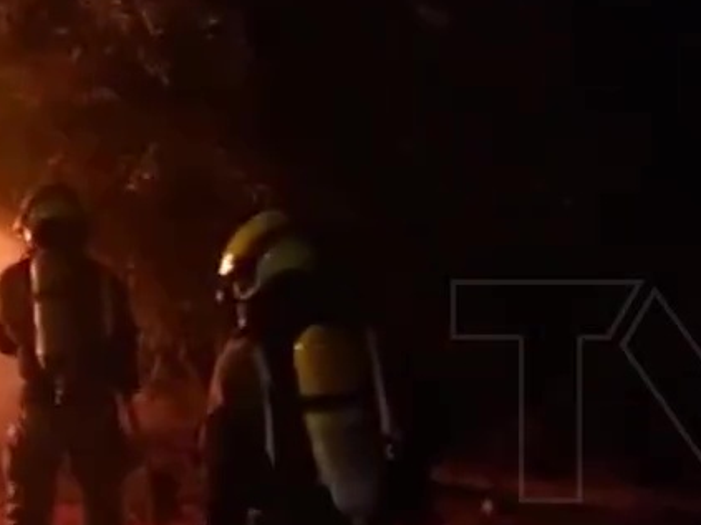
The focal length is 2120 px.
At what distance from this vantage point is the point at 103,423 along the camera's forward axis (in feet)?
30.8

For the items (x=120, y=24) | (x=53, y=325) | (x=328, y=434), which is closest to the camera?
(x=328, y=434)

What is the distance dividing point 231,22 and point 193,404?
2.89m

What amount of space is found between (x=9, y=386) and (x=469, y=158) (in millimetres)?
3628

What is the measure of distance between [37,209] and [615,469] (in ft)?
21.3

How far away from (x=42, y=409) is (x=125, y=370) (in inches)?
16.3

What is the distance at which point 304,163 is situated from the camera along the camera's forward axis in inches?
551

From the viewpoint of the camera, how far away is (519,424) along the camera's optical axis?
14860 mm

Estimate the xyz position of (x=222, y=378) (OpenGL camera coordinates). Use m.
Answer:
(-0.41, -0.37, -6.84)

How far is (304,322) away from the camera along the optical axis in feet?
22.3

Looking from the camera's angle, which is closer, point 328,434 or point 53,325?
point 328,434

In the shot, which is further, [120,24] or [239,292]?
[120,24]

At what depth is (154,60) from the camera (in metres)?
13.5

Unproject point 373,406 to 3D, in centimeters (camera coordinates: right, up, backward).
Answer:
(7, -46, -686)

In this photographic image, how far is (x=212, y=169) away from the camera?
13674mm

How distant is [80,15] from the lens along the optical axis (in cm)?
1360

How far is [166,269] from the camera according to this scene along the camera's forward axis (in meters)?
14.1

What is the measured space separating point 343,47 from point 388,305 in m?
1.80

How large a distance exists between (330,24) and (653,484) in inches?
151

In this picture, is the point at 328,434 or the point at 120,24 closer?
the point at 328,434

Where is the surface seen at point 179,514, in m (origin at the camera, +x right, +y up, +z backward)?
(-1.09, -1.62, -13.59)

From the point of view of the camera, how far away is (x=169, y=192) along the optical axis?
13777 millimetres

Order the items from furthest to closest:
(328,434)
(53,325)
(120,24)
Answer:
1. (120,24)
2. (53,325)
3. (328,434)
